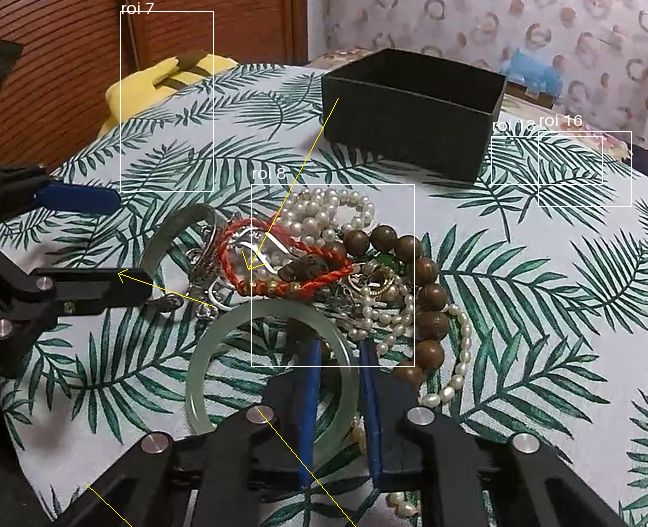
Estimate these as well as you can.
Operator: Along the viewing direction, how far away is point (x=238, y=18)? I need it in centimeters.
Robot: It's 93.6 centimetres away.
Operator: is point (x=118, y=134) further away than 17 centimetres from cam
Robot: yep
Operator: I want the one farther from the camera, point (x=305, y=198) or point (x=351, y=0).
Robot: Point (x=351, y=0) is deeper.
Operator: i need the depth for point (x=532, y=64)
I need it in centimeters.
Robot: I'd estimate 143.5 centimetres.
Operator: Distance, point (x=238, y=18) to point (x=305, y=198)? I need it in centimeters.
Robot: Just about 113.4 centimetres.
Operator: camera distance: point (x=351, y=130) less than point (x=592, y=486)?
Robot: nope
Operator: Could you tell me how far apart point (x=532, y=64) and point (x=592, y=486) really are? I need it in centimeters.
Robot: It comes to 211.2 centimetres.
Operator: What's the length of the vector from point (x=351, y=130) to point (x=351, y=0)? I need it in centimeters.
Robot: About 218.1 centimetres, straight-line.
